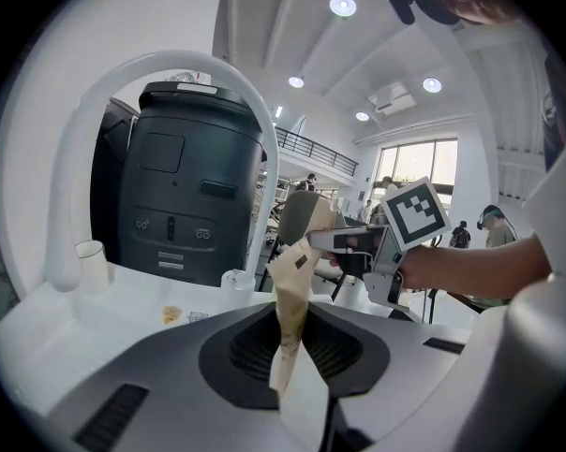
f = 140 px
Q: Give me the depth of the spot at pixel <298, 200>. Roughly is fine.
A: 0.6 metres
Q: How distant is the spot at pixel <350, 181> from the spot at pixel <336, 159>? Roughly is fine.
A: 1.2 metres
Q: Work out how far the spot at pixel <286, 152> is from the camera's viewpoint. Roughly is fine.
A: 5.4 metres
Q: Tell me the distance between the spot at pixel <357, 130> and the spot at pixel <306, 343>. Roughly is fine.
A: 7.7 metres
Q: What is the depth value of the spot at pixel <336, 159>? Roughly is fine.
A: 5.8 metres
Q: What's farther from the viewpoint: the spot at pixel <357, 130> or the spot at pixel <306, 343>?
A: the spot at pixel <357, 130>
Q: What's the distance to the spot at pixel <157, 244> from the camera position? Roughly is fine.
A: 0.4 metres
